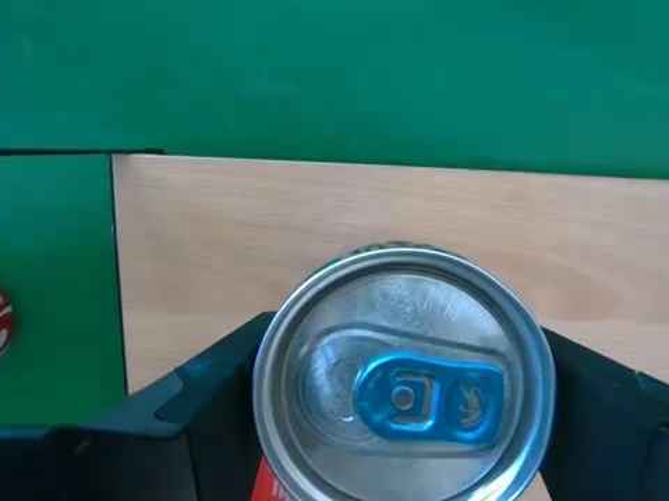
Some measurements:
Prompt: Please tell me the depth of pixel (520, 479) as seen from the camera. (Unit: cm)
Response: 7.7 centimetres

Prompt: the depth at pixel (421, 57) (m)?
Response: 0.237 metres

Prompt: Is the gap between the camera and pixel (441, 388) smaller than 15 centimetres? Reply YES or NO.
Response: YES

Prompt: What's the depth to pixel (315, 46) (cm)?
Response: 23.5 centimetres

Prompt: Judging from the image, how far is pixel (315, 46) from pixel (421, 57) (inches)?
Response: 2.2 inches

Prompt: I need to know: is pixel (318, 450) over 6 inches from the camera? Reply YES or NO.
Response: NO

